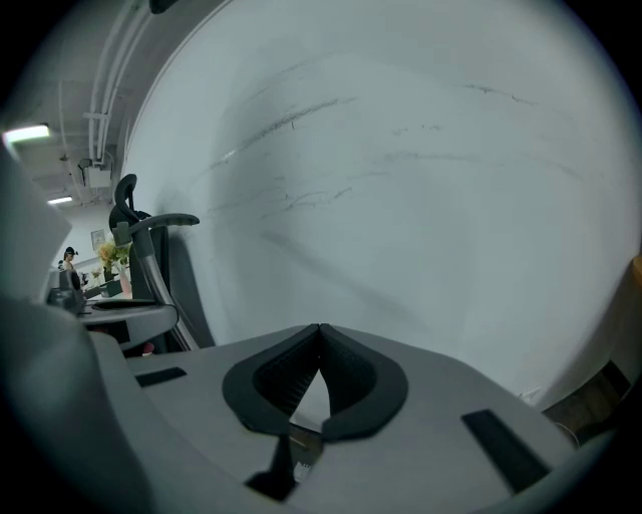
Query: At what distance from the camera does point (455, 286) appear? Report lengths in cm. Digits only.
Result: 15.2
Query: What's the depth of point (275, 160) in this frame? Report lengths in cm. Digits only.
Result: 19.8
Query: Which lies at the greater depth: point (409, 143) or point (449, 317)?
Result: point (449, 317)
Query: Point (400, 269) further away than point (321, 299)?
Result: No.
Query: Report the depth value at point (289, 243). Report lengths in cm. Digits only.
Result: 21.8
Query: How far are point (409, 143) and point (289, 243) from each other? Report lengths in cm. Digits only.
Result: 20.4
